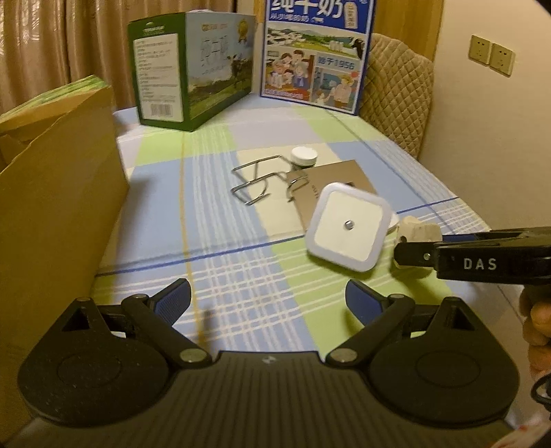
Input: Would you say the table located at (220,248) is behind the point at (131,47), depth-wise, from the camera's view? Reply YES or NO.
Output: NO
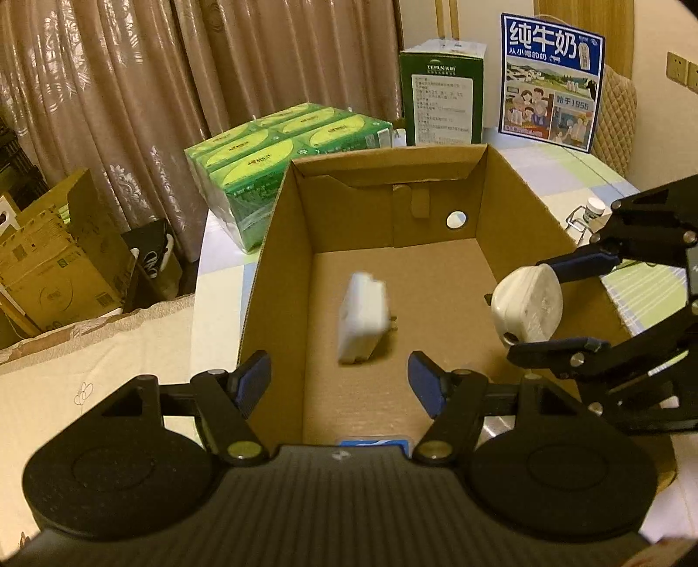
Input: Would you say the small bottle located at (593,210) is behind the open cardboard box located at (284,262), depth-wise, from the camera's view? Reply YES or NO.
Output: YES
